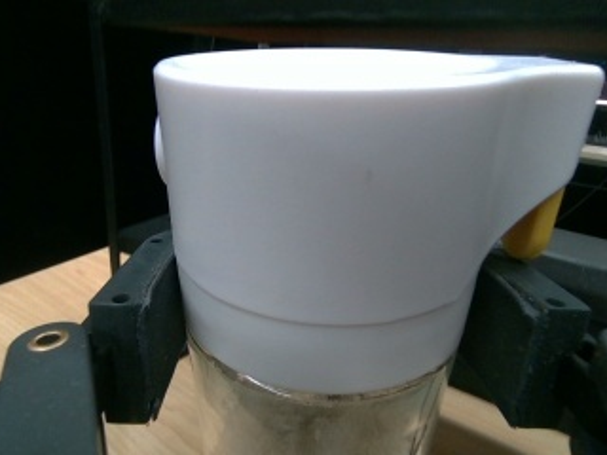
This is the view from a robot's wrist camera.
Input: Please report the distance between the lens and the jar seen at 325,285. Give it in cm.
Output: Approximately 6 centimeters
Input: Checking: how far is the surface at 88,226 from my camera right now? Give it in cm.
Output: Approximately 122 centimeters
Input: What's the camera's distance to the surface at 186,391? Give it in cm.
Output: Approximately 34 centimeters
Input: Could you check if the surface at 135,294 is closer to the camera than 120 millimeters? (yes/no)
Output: Yes
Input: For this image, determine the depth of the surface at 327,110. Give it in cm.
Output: Approximately 5 centimeters
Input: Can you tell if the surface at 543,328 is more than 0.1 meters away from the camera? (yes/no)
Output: No
